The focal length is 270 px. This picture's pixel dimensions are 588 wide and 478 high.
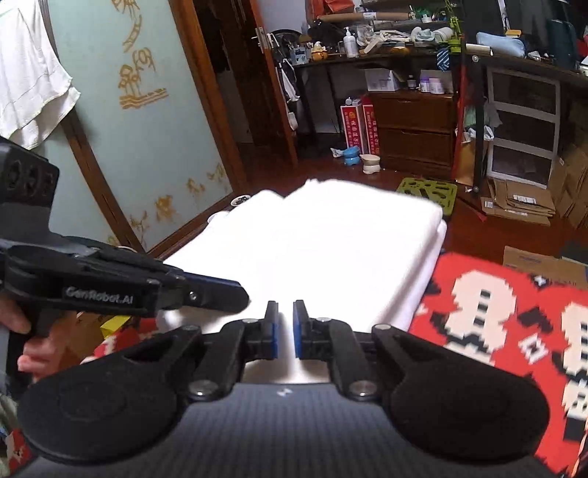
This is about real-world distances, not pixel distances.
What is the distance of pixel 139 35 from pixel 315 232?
4.752ft

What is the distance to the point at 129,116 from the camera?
1.060m

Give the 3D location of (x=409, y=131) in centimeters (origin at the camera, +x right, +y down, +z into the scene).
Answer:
(69.2, -60.7, 129.2)

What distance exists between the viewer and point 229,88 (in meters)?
2.380

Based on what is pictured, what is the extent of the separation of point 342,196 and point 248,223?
0.351 ft

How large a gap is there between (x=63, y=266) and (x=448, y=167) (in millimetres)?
1542

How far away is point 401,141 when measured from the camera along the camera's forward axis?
4.477ft

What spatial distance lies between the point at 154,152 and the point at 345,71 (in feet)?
4.674

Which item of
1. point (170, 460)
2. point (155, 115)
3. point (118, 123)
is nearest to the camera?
point (170, 460)

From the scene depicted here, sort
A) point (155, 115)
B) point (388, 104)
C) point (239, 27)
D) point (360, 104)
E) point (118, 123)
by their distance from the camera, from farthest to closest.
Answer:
point (239, 27) > point (360, 104) > point (388, 104) > point (155, 115) > point (118, 123)

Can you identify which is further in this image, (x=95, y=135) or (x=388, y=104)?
(x=388, y=104)

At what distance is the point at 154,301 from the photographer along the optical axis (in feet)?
0.394

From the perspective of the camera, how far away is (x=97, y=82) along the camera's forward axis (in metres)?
0.883

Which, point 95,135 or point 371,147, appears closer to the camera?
point 95,135

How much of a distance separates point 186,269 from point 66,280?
170 millimetres

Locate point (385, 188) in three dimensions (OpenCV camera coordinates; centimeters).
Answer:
(54.9, -28.7, 138.3)

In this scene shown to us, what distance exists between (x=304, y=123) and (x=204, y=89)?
824 mm

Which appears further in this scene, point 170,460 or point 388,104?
point 388,104

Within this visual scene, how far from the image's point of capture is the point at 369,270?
6.53 inches

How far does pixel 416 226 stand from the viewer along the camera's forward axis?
19.3cm

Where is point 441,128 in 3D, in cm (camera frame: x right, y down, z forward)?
(80.4, -57.8, 113.6)

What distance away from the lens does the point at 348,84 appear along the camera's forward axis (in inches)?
67.75

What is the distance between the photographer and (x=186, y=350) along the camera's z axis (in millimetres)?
72
